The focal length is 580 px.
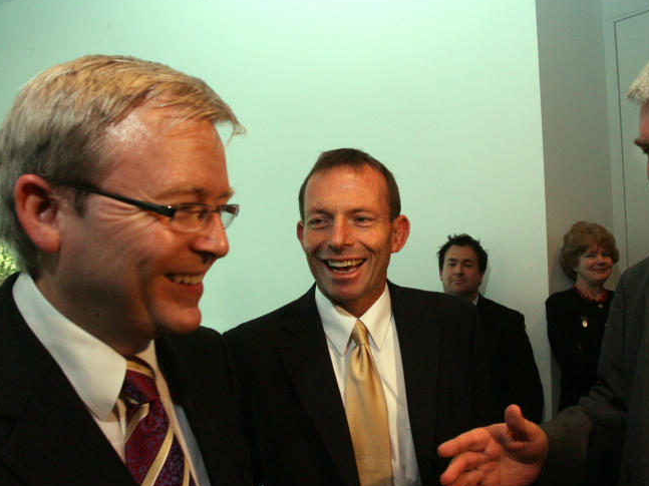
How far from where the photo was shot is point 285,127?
4035 mm

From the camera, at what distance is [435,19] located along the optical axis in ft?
11.0

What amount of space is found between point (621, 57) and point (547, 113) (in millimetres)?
1032

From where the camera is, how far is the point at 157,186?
1.03m

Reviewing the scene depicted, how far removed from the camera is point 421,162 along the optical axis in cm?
339

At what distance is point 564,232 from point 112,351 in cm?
260

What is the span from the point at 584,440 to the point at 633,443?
12 centimetres

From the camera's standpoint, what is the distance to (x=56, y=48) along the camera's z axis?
531 centimetres

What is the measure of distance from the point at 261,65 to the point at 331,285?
9.16 feet

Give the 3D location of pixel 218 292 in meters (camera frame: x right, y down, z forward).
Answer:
(-0.78, 0.36, 4.36)

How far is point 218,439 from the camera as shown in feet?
3.97

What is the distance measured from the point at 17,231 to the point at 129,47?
4288mm

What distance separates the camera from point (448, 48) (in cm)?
329

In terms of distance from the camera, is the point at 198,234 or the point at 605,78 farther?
the point at 605,78

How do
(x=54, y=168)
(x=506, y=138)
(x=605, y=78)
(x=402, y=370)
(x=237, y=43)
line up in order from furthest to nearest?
(x=237, y=43) → (x=605, y=78) → (x=506, y=138) → (x=402, y=370) → (x=54, y=168)

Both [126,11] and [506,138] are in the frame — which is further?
[126,11]

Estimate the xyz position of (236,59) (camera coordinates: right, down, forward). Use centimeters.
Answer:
(-64, -134, 429)

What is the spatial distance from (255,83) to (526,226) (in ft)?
7.33

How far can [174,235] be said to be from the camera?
1.05 metres

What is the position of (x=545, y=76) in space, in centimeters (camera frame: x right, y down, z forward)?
(118, -89, 300)

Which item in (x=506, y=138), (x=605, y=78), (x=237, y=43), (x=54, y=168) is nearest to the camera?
(x=54, y=168)

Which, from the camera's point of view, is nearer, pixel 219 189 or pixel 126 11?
pixel 219 189

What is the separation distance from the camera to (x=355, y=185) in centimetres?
180
